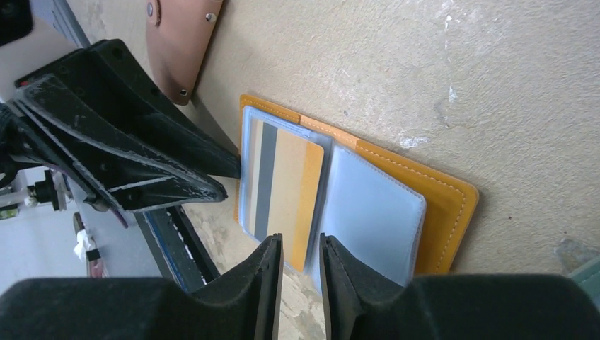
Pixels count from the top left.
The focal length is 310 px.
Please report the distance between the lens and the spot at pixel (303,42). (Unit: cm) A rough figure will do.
Around 17 cm
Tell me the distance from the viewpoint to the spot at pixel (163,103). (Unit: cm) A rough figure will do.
Around 22 cm
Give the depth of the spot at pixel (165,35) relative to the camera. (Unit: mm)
Around 235 mm
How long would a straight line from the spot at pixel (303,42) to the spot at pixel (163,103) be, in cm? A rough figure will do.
Around 11 cm
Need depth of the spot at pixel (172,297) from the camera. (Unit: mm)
Around 36 mm
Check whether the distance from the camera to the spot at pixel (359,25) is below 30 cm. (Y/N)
Y
